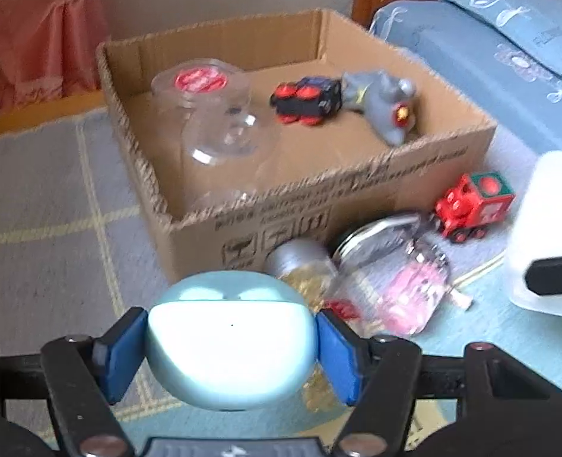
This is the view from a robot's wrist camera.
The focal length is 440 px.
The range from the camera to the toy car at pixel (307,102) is 356 mm.
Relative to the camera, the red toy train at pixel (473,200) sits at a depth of 290 mm.
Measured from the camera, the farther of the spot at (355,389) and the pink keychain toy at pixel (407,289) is the pink keychain toy at pixel (407,289).
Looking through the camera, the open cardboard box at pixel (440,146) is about 273 mm away.
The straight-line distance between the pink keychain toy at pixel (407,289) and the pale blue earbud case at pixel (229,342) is 158 mm.
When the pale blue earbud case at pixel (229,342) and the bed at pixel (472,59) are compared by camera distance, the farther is the bed.
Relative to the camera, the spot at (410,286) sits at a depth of 257 mm.
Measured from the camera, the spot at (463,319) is 275 mm away.
